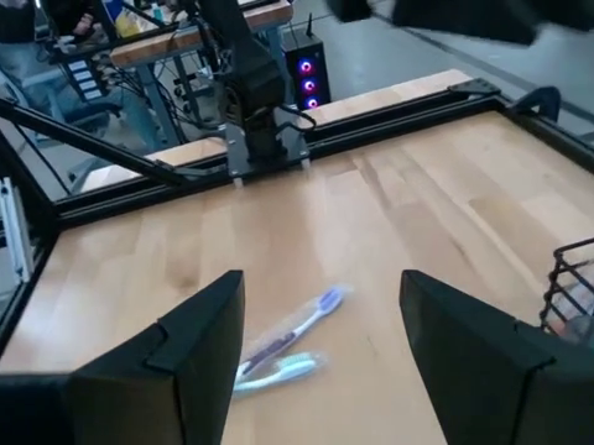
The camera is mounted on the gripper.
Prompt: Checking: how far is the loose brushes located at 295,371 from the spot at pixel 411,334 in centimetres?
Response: About 26.7 cm

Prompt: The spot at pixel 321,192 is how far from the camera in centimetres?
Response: About 55.8 cm

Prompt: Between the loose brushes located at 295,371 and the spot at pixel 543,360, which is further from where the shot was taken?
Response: The loose brushes located at 295,371

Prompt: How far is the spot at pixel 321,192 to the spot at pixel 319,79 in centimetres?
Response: About 206.6 cm

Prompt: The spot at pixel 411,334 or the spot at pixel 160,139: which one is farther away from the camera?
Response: The spot at pixel 160,139

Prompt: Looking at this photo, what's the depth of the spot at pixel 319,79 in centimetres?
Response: About 244.6 cm

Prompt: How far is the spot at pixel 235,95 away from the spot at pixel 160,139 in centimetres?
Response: About 167.7 cm

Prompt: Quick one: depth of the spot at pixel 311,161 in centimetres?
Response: About 62.9 cm

